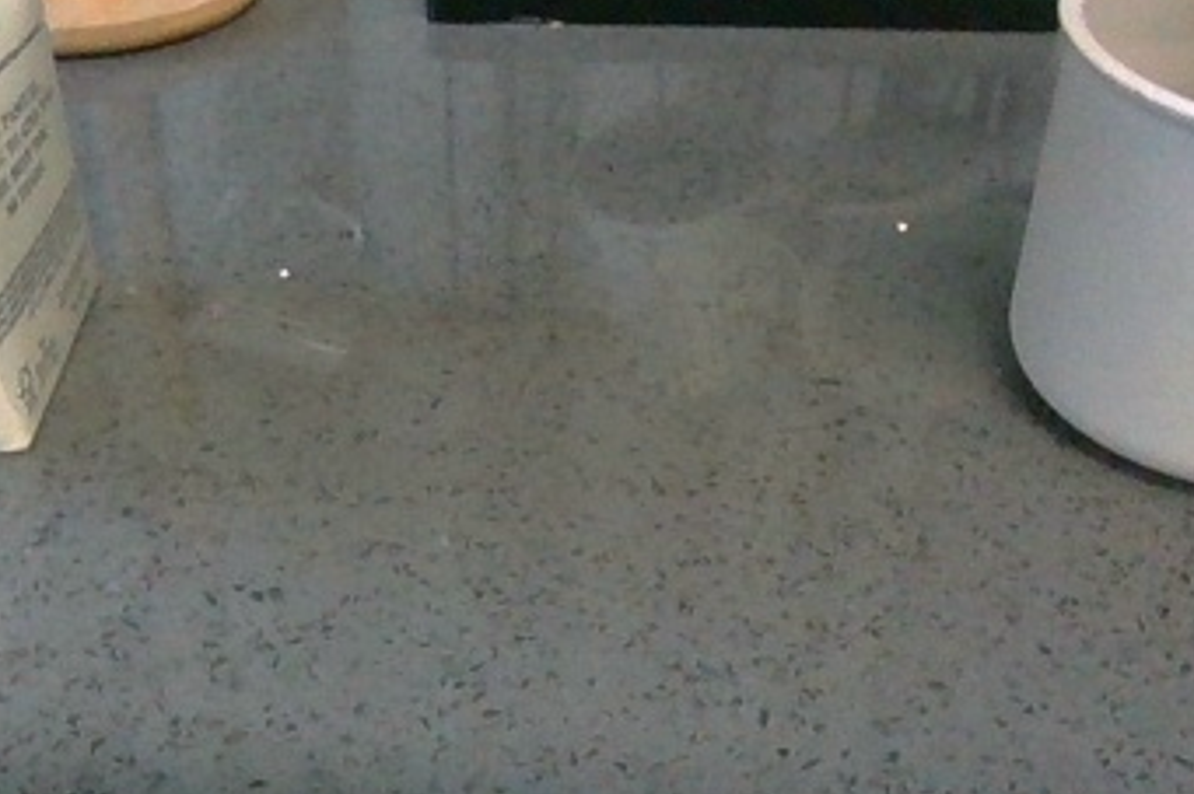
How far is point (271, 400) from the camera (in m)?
0.32
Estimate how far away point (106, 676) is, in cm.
24.7
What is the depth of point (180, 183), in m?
0.41
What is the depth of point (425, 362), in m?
0.33
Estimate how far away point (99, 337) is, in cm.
33.4
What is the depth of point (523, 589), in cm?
26.5
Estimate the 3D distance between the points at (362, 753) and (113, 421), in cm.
11.2
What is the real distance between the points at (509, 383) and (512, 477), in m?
0.03
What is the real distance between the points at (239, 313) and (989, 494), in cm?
18.4
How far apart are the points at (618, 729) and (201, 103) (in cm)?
28.4
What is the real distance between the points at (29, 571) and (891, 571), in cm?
17.0
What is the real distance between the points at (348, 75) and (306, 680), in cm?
27.5
